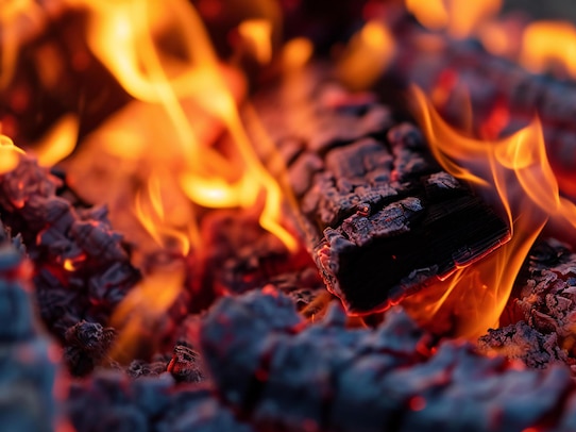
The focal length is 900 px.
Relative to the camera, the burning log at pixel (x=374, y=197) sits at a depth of 0.466 metres.
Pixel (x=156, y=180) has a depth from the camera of 0.588 metres.
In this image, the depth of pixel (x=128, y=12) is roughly 0.602 metres.
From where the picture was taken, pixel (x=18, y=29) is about 0.554 metres away.
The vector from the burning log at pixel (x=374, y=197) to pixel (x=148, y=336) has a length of 0.149 metres.
